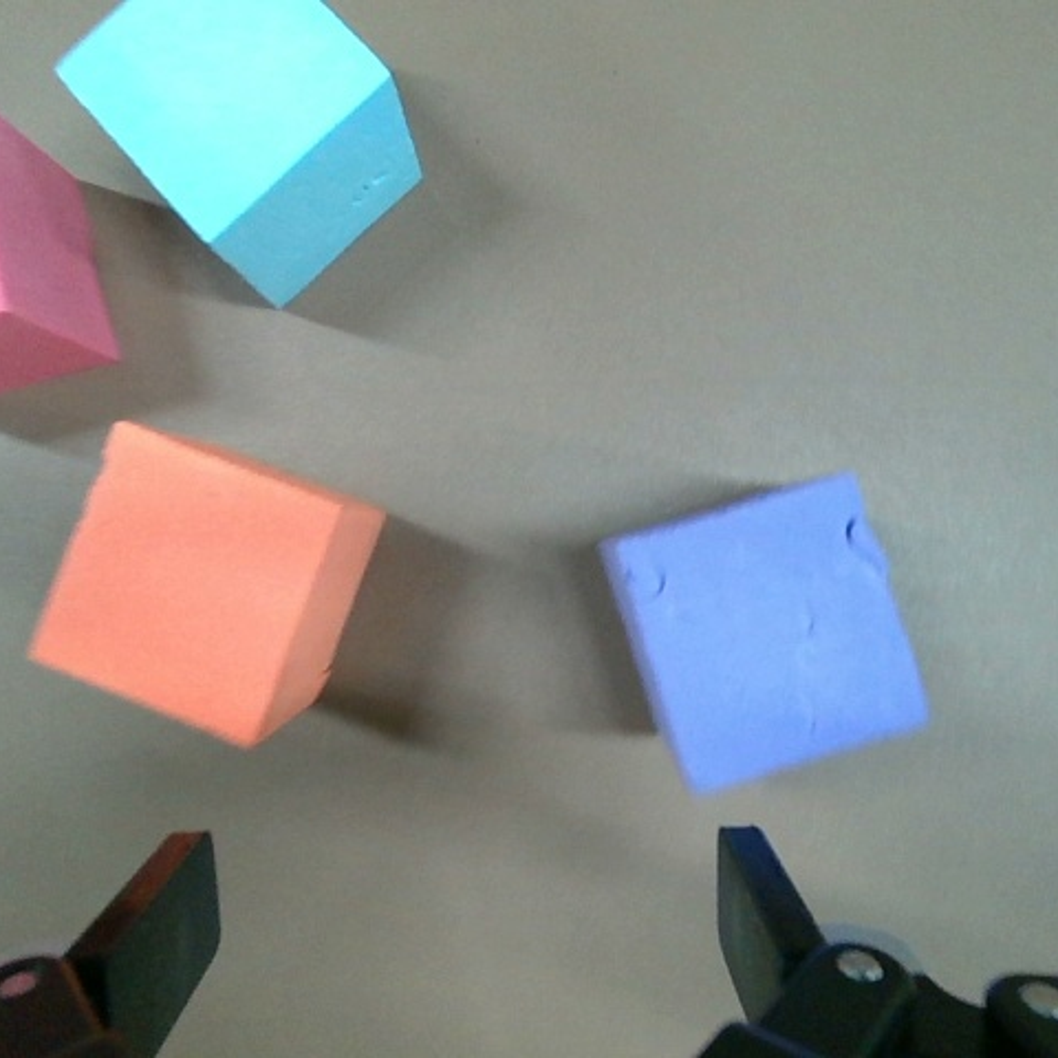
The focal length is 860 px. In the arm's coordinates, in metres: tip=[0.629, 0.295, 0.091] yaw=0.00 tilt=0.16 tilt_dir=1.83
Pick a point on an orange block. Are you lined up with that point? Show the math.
Orange block: at (208, 578)
Going straight down, the gripper lands at: (500, 740)
Gap right in the image ≈ -0.065 m
Gap up in the image ≈ 0.051 m
Image right, in the arm's axes = (cos(yaw), sin(yaw)) = (cos(0.00), sin(0.00)) = (1.000, 0.000)
Image up, in the arm's axes = (-sin(yaw), cos(yaw)) = (0.000, 1.000)
Move = gap right × image right + gap up × image up = -0.065 × (1.000, 0.000) + 0.051 × (0.000, 1.000) = (-0.065, 0.051) m
Target = tip + move = (0.629, 0.295) + (-0.065, 0.051) = (0.564, 0.346) m
Distance to move = √((-0.065)² + 0.051²) = 0.083 m
Lined up (within 0.02 m)? 0.083 ≥ 0.02, so no
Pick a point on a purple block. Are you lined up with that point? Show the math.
Purple block: at (768, 627)
Going straight down, the gripper lands at: (500, 740)
Gap right in the image ≈ 0.068 m
Gap up in the image ≈ 0.037 m
Image right, in the arm's axes = (cos(yaw), sin(yaw)) = (cos(0.00), sin(0.00)) = (1.000, 0.000)
Image up, in the arm's axes = (-sin(yaw), cos(yaw)) = (0.000, 1.000)
Move = gap right × image right + gap up × image up = 0.068 × (1.000, 0.000) + 0.037 × (0.000, 1.000) = (0.068, 0.037) m
Target = tip + move = (0.629, 0.295) + (0.068, 0.037) = (0.697, 0.332) m
Distance to move = √(0.068² + 0.037²) = 0.077 m
Lined up (within 0.02 m)? 0.077 ≥ 0.02, so no
